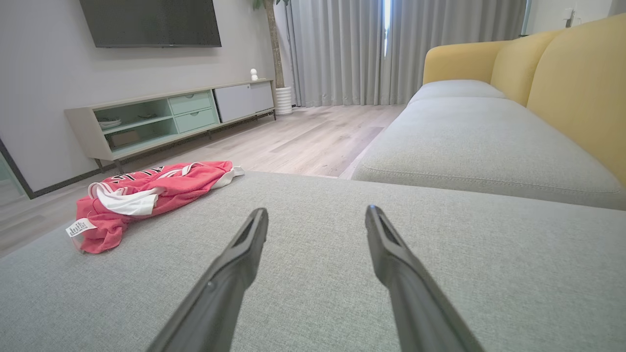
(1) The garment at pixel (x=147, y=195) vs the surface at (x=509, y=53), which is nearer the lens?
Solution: The garment at pixel (x=147, y=195).
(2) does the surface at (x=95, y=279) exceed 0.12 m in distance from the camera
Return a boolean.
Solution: True
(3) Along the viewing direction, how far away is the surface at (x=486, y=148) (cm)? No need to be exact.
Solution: 56 cm.
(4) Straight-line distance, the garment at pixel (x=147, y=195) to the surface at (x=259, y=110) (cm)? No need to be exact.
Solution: 268 cm.
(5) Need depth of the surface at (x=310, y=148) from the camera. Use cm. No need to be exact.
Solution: 190 cm.
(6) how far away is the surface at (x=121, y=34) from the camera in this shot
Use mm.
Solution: 1726 mm.
